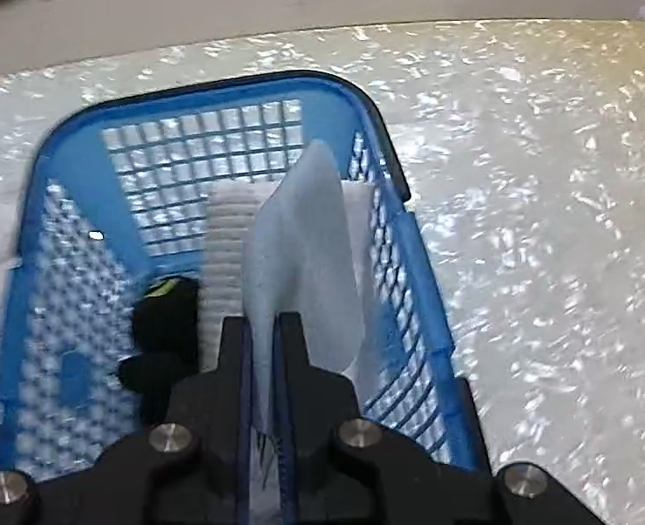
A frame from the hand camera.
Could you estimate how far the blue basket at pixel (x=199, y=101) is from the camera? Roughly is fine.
11 in
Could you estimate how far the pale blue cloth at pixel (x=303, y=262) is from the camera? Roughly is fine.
5 in
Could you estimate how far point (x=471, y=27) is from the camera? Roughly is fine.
21 in
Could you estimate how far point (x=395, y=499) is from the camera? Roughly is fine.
3 in
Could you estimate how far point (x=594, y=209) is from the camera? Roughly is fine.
16 in
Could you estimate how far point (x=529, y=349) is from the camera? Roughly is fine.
13 in
